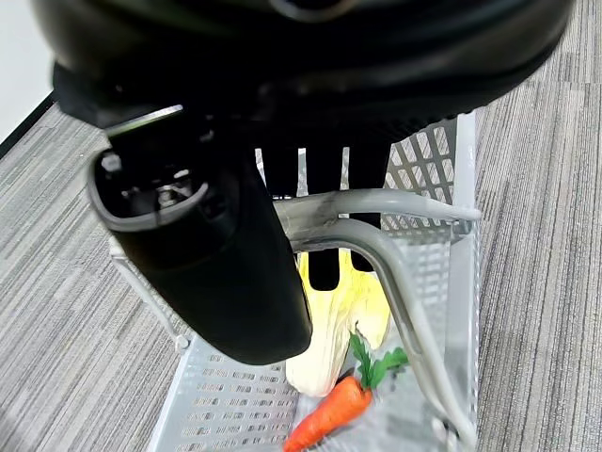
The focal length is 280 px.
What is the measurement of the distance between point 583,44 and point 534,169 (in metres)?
0.522

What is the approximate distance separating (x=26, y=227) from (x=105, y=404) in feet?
3.581

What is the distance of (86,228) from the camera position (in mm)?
1157

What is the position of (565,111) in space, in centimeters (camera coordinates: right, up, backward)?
(69.3, 32.3, -72.8)

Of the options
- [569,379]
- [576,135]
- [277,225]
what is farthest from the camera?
[576,135]

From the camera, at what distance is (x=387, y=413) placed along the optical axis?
0.372 metres

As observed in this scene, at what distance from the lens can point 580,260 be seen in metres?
0.549

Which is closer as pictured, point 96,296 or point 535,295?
point 535,295

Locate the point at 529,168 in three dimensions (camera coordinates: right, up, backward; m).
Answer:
(0.554, 0.163, -0.682)

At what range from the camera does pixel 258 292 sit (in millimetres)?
67

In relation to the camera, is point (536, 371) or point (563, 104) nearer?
point (536, 371)

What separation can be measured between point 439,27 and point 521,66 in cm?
2.0

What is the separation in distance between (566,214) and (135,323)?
3.649 ft

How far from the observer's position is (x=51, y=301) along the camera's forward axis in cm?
99.0

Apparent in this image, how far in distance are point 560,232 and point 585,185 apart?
138mm

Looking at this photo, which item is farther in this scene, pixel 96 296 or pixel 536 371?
pixel 96 296

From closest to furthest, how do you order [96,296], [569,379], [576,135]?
[569,379] → [576,135] → [96,296]

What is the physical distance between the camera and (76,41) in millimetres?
44

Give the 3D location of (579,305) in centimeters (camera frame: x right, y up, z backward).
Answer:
(51.5, -12.9, -51.5)

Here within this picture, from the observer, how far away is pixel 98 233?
3.651 ft

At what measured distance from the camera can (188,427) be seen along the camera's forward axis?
0.283 metres

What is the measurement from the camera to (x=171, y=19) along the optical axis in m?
0.041

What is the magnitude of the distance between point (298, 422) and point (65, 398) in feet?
2.484
